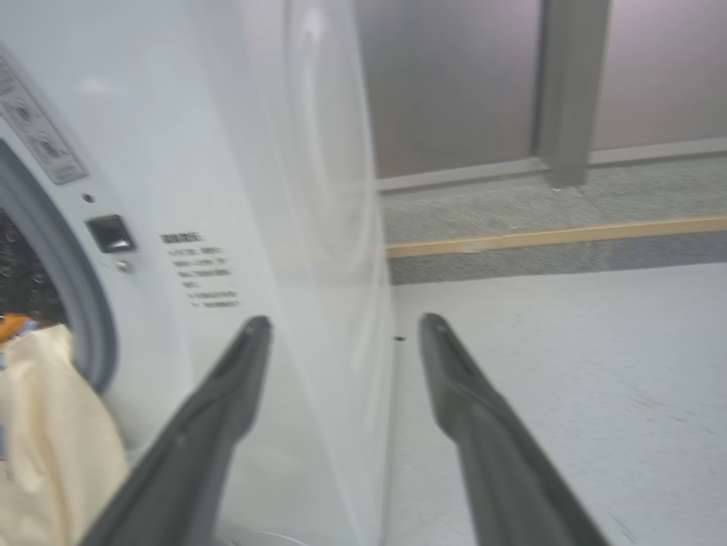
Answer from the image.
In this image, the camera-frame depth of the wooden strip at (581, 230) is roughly 0.851 metres.
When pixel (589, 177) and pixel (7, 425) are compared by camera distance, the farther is pixel (589, 177).
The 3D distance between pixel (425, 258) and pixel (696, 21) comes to 0.865 metres.
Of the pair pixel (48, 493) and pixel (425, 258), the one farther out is pixel (425, 258).
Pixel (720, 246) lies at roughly 0.830 metres from the camera.
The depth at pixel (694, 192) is 0.900 metres.
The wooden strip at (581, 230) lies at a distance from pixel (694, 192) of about 0.321 metres.
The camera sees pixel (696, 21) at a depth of 0.878 metres.
